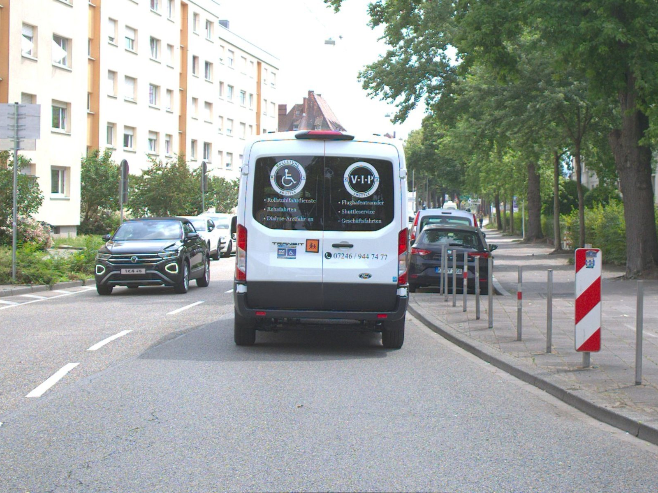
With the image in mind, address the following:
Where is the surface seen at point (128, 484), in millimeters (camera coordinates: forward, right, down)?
(8028, -1144, 1347)

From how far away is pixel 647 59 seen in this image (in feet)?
99.3

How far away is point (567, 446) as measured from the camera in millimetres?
9727

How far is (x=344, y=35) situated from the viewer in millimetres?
60789

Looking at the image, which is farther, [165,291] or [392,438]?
[165,291]

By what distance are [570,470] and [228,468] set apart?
6.96ft

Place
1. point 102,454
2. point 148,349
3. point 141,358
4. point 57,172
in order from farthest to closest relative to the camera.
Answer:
point 57,172
point 148,349
point 141,358
point 102,454

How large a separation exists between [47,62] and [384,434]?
48.8 metres

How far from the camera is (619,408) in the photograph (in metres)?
11.1

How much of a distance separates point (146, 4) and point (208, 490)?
73194 millimetres

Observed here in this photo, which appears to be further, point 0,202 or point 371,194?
point 0,202

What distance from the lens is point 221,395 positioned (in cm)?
1196

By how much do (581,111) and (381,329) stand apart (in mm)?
29474

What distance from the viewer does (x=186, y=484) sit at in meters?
8.01

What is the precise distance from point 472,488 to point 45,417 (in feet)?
12.2

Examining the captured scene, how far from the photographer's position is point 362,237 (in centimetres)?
1526

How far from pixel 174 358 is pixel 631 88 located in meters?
19.4

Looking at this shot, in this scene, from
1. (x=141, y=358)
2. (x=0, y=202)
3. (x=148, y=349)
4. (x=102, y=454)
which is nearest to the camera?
(x=102, y=454)

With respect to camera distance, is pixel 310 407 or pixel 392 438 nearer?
pixel 392 438

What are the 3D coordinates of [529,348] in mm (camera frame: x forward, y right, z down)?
(15945, 2273, 1149)

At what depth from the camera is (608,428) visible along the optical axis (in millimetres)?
10734

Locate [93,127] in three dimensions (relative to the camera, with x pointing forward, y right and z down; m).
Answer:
(62.50, -10.46, -5.24)

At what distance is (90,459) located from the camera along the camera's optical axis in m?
8.72
